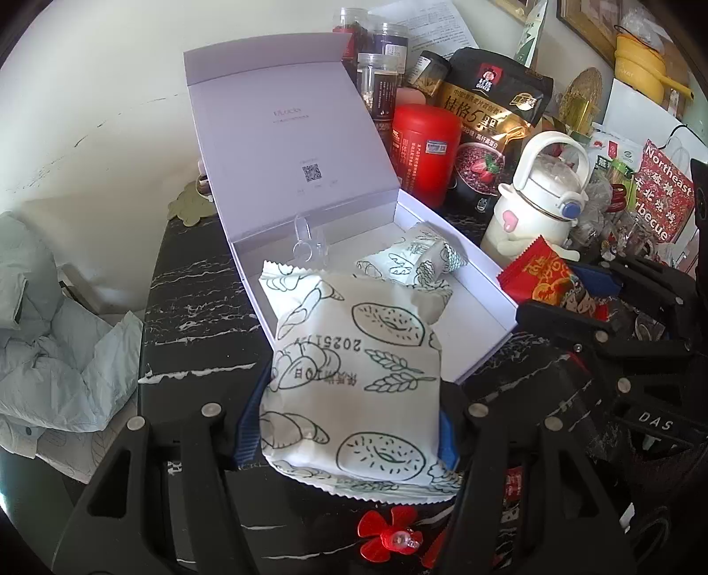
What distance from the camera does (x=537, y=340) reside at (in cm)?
25.6

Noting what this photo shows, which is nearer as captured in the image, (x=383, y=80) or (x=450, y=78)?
(x=383, y=80)

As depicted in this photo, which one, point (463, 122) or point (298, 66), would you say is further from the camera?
point (463, 122)

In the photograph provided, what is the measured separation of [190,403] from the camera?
204 mm

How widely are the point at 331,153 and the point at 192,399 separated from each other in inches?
12.05

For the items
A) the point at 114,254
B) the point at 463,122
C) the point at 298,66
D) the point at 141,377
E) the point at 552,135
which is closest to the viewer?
the point at 552,135

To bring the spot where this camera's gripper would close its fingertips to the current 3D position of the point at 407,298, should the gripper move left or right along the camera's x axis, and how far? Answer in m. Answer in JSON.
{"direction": "right", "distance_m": 0.024}

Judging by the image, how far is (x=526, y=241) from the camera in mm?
235

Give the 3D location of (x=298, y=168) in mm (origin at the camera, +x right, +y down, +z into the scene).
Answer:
(-53, -130, 284)

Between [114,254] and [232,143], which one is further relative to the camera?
[114,254]

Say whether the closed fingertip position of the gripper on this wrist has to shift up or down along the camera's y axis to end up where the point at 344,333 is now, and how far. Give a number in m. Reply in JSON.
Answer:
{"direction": "up", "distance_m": 0.018}

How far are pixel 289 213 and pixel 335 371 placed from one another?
23.0cm

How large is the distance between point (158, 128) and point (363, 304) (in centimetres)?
53.1

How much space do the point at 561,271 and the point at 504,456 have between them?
0.368 feet

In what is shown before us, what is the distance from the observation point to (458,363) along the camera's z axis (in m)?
0.239

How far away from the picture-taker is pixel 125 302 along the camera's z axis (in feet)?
2.001

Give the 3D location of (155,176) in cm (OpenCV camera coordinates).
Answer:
(-38.8, -21.7, 42.2)

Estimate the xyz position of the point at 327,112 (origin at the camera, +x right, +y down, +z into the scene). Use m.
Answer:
(-0.024, -0.219, 0.298)

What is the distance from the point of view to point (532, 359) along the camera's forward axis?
0.241 meters

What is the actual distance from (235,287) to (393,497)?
0.274 m

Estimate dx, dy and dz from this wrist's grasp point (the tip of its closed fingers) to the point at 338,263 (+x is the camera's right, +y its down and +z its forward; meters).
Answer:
(-0.008, -0.058, 0.189)

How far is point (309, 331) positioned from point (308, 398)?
0.023 metres

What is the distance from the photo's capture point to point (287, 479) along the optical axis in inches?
6.70

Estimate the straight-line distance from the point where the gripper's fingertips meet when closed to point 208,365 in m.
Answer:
0.173

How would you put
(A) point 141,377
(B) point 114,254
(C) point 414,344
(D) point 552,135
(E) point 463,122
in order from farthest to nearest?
(B) point 114,254, (E) point 463,122, (A) point 141,377, (D) point 552,135, (C) point 414,344

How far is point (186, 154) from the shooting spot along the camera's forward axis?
0.418m

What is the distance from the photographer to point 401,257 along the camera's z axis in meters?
0.267
